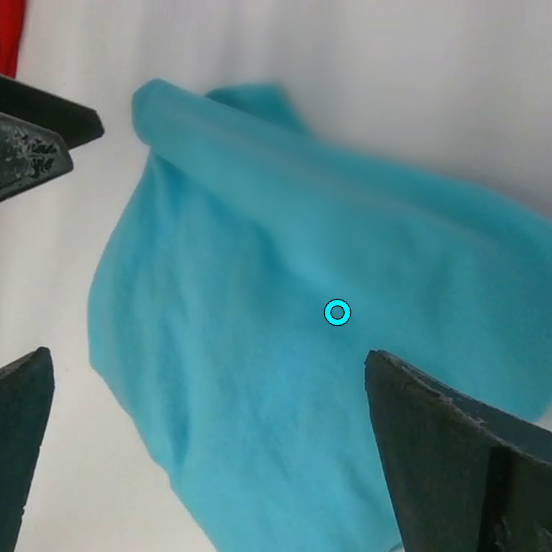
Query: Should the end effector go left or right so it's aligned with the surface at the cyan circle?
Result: right
